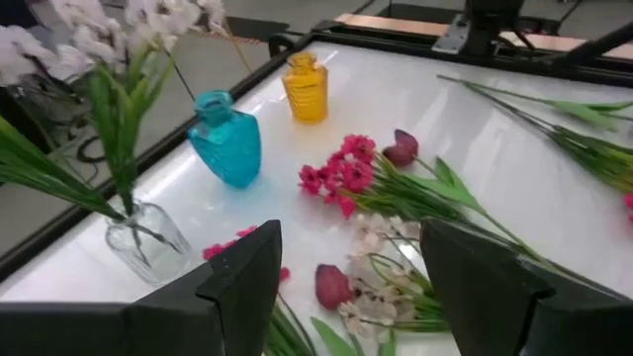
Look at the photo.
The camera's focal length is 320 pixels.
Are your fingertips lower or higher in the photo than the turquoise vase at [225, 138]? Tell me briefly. In the photo, the fingertips appear lower than the turquoise vase at [225, 138].
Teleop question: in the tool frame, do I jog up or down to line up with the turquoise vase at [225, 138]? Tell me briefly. Move the gripper down.
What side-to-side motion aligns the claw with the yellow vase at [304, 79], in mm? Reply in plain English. Roughly 35 mm to the left for the yellow vase at [304, 79].
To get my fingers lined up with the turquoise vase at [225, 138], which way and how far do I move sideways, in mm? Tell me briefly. Roughly 126 mm to the left.
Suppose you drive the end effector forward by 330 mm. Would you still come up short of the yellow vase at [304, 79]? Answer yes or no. Yes.
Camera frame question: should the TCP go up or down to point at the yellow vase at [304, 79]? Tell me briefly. Move the hand up.
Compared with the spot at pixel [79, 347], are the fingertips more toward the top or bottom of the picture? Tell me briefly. The fingertips are closer to the top edge than the spot at pixel [79, 347].
